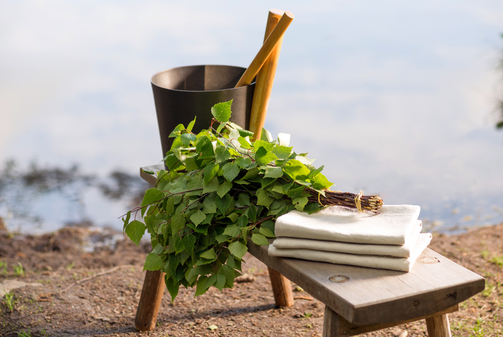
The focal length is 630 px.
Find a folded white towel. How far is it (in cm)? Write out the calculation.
Location: (356, 257)
Edges: (270, 254), (418, 256)
Size in pixels = √((418 − 270)² + (256 − 254)²) = 148 px
True size ≈ 27.2 cm
Depth = focal length × true size ÷ size in pixels = 630 × 27.2 ÷ 148 = 115.8 cm
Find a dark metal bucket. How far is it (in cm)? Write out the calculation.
Location: (198, 98)
Edges: (156, 106), (254, 85)
Size in pixels = √((254 − 156)² + (106 − 85)²) = 100 px
True size ≈ 26.2 cm
Depth = focal length × true size ÷ size in pixels = 630 × 26.2 ÷ 100 = 165.1 cm
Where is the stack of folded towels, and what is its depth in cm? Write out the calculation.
Location: (353, 236)
Edges: (276, 235), (430, 238)
Size in pixels = √((430 − 276)² + (238 − 235)²) = 154 px
True size ≈ 28.6 cm
Depth = focal length × true size ÷ size in pixels = 630 × 28.6 ÷ 154 = 117.0 cm
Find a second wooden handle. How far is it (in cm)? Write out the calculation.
Location: (265, 79)
Edges: (254, 140), (277, 10)
Size in pixels = √((277 − 254)² + (140 − 10)²) = 132 px
True size ≈ 34.3 cm
Depth = focal length × true size ÷ size in pixels = 630 × 34.3 ÷ 132 = 163.7 cm
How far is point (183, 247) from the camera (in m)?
1.29
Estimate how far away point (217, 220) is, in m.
1.32
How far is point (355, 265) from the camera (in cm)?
116.6
